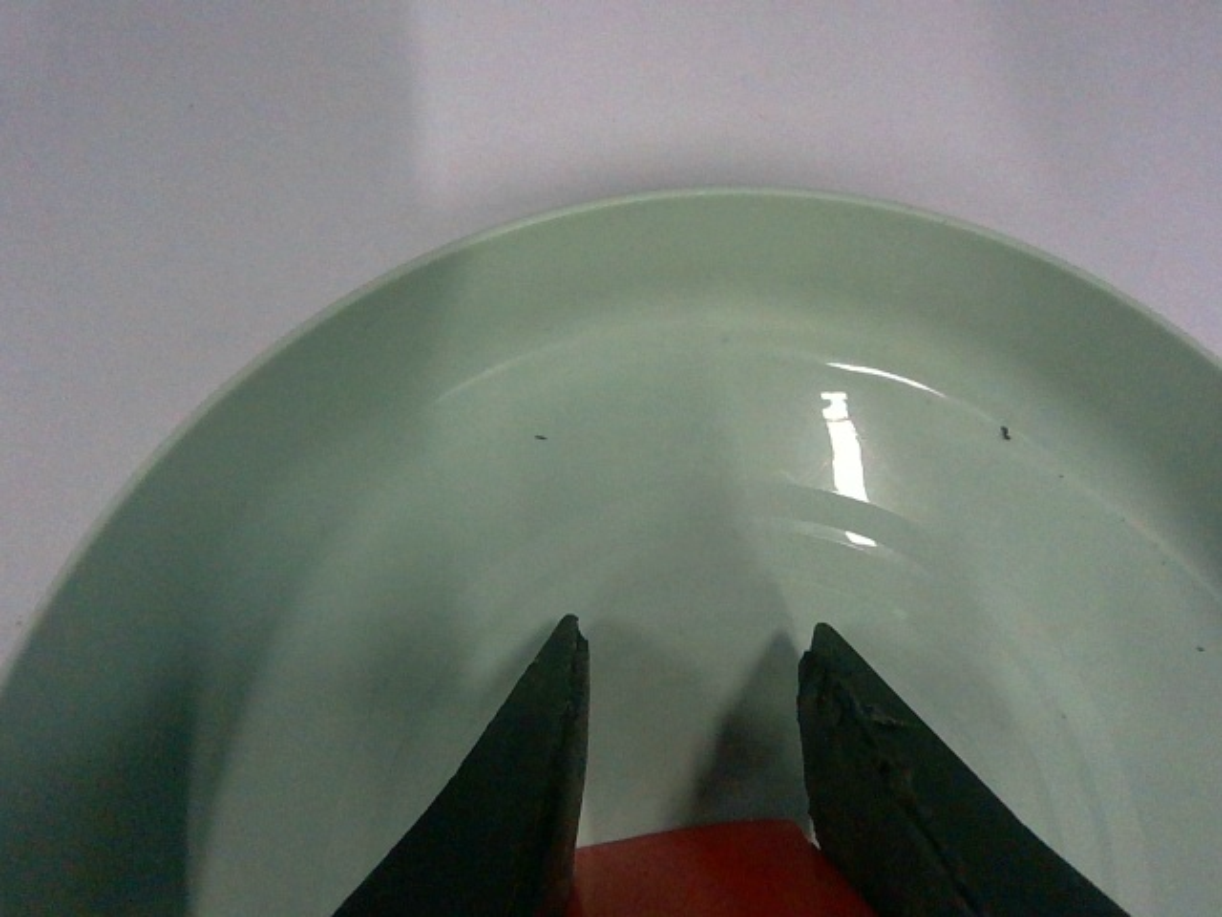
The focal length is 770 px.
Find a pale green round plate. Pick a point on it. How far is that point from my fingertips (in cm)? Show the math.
Where the fingertips would meet: pixel (686, 650), depth: about 10.1 cm
Pale green round plate: pixel (631, 440), depth: about 10.8 cm
Forward = object depth - fingertip depth = 10.8 - 10.1 = 0.7 cm
Right of the fingertips: about -0.7 cm
Down from the fingertips: about -2.8 cm
Distance = sqrt(forward^2 + right^2 + down^2) = sqrt(0.7^2 + (-0.7)^2 + (-2.8)^2) = 3.0 cm
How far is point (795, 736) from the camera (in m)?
0.104
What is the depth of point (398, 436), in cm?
10.5
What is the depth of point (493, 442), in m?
0.107
